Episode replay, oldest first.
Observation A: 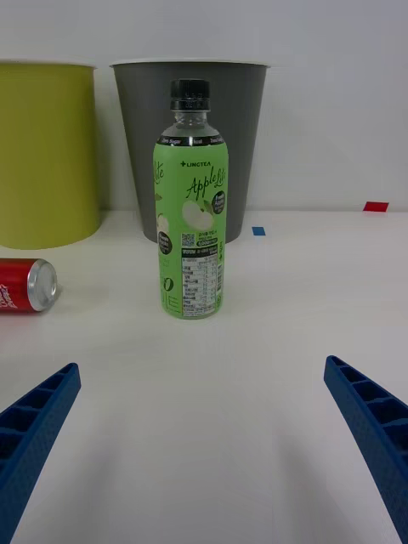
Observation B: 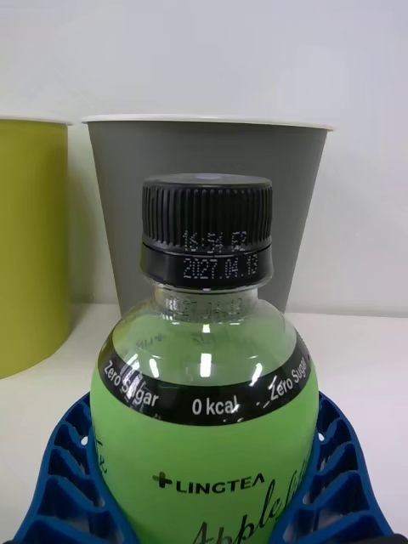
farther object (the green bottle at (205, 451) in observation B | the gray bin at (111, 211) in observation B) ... The gray bin.
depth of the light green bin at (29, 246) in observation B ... 29.1 centimeters.
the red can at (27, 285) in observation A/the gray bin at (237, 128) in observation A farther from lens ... The gray bin.
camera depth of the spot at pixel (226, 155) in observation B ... 20.9 centimeters.
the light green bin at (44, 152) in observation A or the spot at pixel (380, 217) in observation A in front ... The light green bin at (44, 152) in observation A.
